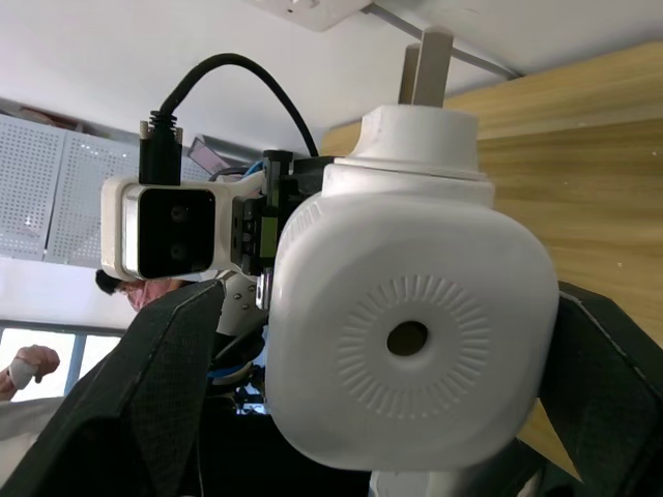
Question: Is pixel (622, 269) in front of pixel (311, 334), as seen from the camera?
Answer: No.

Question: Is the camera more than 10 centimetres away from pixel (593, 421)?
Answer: No.

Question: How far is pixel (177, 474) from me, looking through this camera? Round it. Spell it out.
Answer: Seven centimetres.

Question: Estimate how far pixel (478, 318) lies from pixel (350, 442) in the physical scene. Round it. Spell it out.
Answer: Four centimetres.

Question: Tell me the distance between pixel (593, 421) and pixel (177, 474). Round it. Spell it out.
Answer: Seven centimetres.

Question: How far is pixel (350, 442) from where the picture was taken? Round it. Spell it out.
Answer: Eight centimetres.

